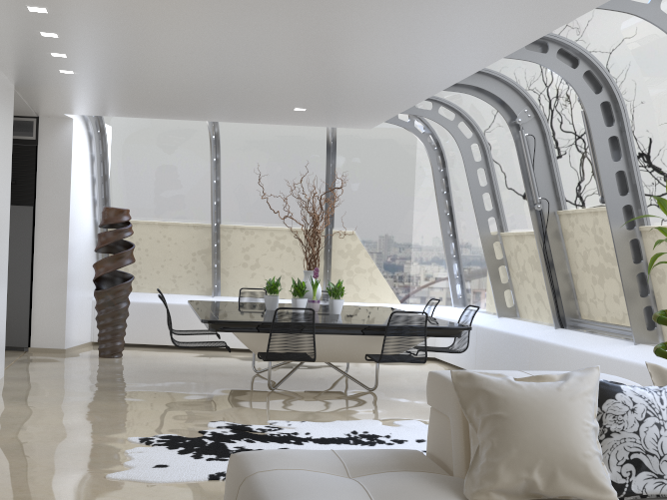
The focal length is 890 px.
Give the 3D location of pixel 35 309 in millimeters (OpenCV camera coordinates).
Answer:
(-3673, 746, 11161)

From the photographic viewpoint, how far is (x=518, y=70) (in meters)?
8.32

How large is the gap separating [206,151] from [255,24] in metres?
6.08

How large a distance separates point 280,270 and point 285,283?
0.66ft

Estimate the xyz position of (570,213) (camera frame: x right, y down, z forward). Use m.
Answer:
(2.31, -0.36, 8.51)

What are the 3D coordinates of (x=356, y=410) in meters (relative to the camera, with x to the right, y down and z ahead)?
(0.21, 1.43, 7.81)

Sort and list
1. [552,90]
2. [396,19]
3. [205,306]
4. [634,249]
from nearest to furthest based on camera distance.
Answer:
[396,19]
[634,249]
[552,90]
[205,306]

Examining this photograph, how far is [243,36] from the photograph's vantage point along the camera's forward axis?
21.2 feet

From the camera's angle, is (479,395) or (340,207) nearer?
(479,395)

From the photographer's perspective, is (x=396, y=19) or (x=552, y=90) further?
(x=552, y=90)

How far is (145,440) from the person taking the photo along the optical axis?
622 centimetres

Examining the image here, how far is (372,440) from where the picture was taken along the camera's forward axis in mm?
6487

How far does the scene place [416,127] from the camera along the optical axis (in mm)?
11612

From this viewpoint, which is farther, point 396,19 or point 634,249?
point 634,249

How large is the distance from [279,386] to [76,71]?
358cm

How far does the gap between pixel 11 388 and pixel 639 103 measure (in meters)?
6.10

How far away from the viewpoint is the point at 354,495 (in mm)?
3266

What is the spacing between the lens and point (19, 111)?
1080 cm

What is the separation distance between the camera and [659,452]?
329 centimetres

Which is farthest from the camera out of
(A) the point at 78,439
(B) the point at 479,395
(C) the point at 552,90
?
(C) the point at 552,90

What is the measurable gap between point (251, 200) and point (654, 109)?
646 centimetres

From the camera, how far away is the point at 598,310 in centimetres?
846

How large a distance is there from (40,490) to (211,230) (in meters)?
7.54
